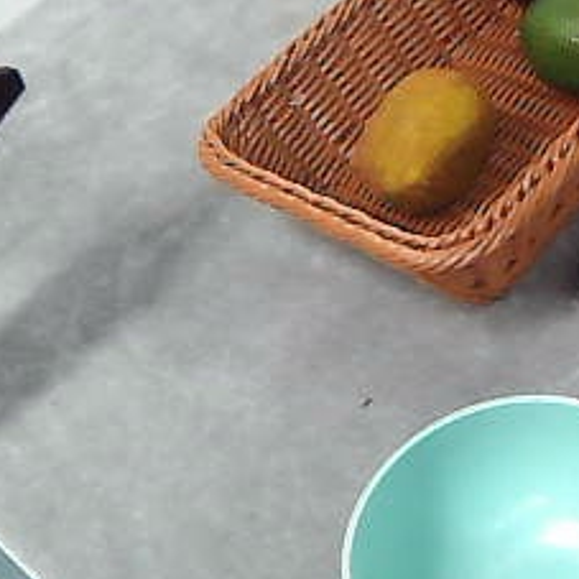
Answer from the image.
(1) the yellowish fruit located at (427,139) how wide
A: 5.7 centimeters
B: 2.4 centimeters
C: 8.9 centimeters
D: 3.7 centimeters
Solution: A
(2) how far is it the bowl located at (513,549) to the wicker basket located at (343,67)
A: 29.6 centimeters
B: 51.2 centimeters
C: 17.2 centimeters
Solution: A
(3) Given the wicker basket located at (343,67) and the bowl located at (513,549), return the one closer to the camera.
A: the wicker basket
B: the bowl
Solution: B
(4) What's the distance to the yellowish fruit located at (427,139) from the camera position?
A: 75.3 centimeters
B: 36.3 centimeters
C: 108.5 centimeters
D: 52.3 centimeters
Solution: D
